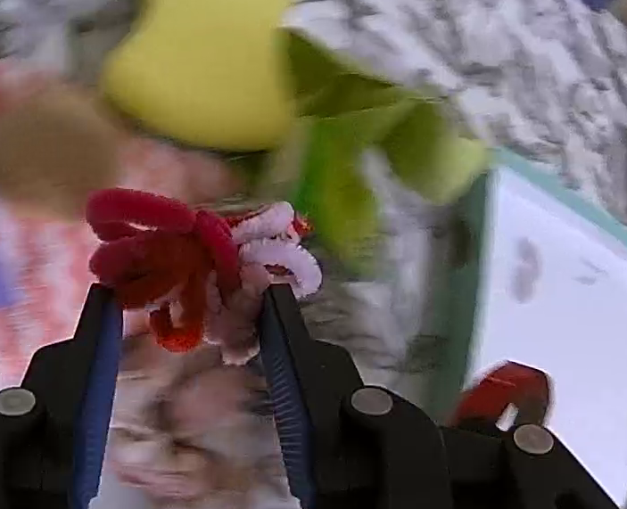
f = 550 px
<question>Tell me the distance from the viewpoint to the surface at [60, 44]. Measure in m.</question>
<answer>0.209 m.</answer>
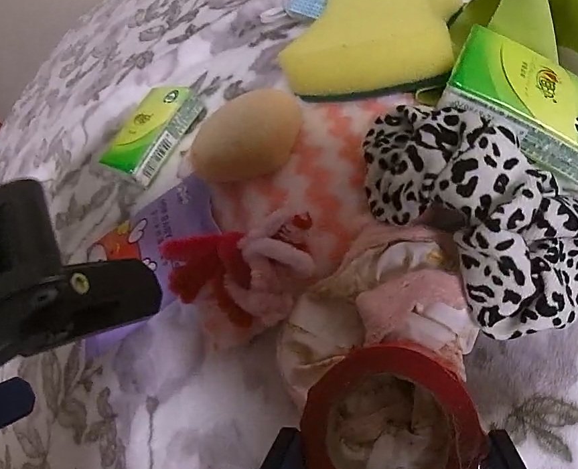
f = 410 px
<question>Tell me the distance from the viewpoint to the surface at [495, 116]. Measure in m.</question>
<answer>0.125 m.</answer>
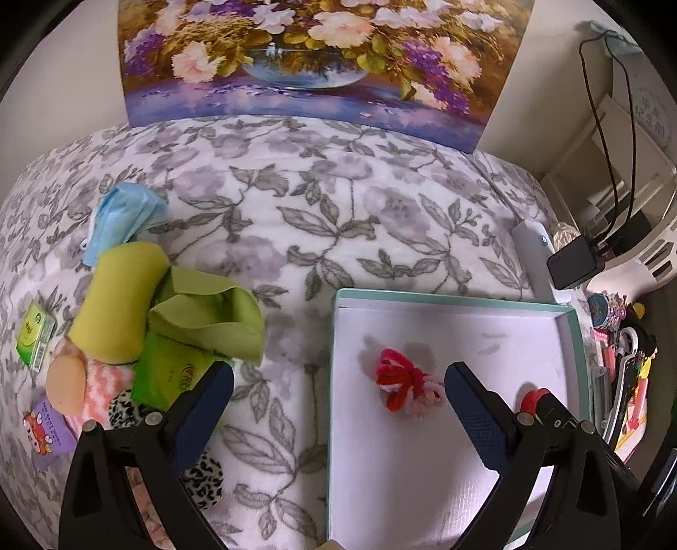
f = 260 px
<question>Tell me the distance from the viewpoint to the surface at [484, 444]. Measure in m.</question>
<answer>0.068 m.</answer>
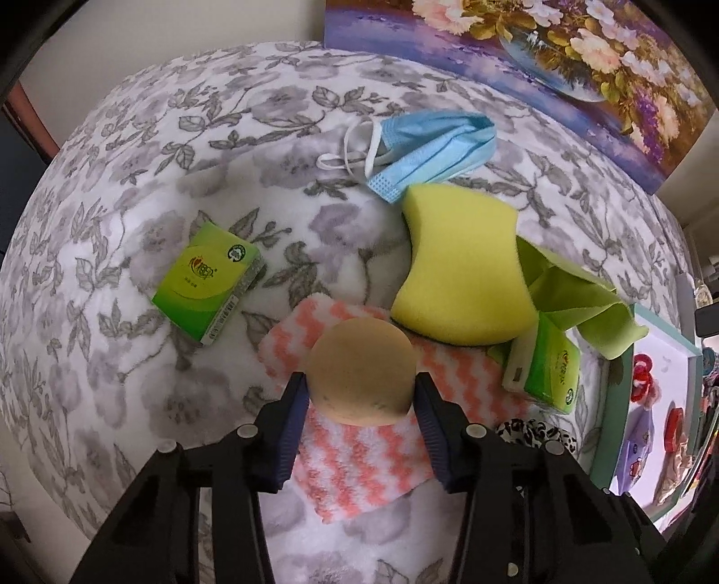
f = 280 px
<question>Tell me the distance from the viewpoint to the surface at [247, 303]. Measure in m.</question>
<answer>0.160 m.</answer>
